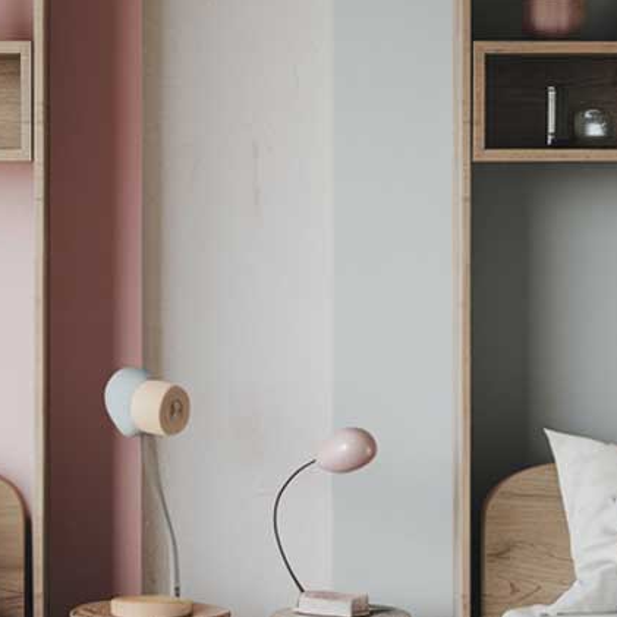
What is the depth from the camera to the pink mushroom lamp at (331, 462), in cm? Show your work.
Edges: (340, 429), (331, 616)
Physical size across the line of sight ≈ 37.8 cm
Apparent size = √((340 - 331)² + (616 - 429)²) = 187 px
Focal length ≈ 1930 px
Depth = focal length × physical size / apparent size = 1930 × 37.8 / 187 = 390.1 cm
